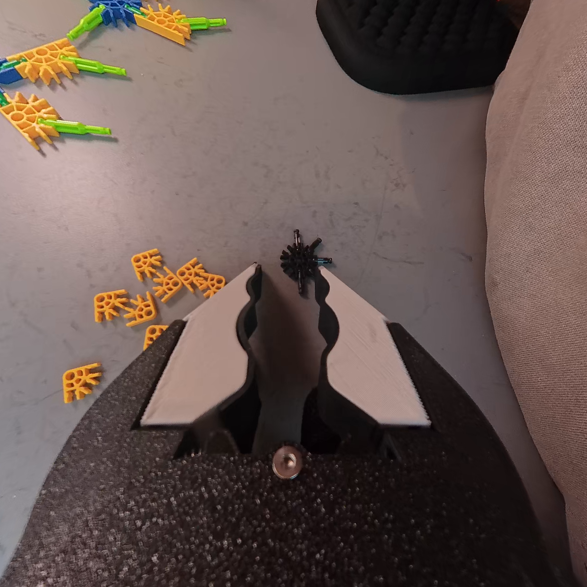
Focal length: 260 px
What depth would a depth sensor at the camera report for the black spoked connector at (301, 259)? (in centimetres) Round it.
approx. 16 centimetres
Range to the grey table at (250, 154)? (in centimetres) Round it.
approx. 18 centimetres
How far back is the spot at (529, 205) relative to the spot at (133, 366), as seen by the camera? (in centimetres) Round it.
approx. 8 centimetres
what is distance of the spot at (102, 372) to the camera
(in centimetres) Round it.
approx. 13 centimetres
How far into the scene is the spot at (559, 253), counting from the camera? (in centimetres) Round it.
approx. 14 centimetres
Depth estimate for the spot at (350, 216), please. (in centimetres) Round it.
approx. 18 centimetres
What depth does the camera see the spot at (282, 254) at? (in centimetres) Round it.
approx. 16 centimetres
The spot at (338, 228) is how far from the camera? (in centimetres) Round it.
approx. 17 centimetres
